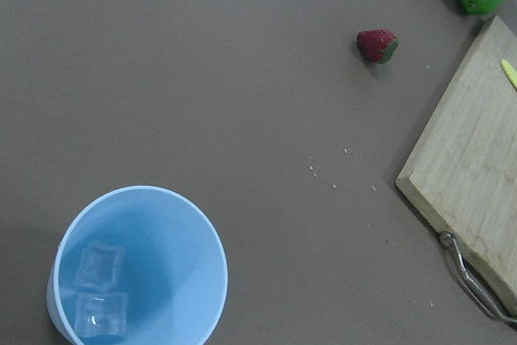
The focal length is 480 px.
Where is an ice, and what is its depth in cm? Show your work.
Position in the image: (100, 312)
Opposite edges: (75, 315), (125, 315)
Size in pixels = 125 − 75 = 50 px
Physical size ≈ 2.7 cm
Distance from the camera = focal length × physical size / size in pixels = 480 × 2.7 / 50 = 25.9 cm
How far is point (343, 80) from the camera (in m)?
0.434
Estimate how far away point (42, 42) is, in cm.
31.0
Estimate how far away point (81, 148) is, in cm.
29.7
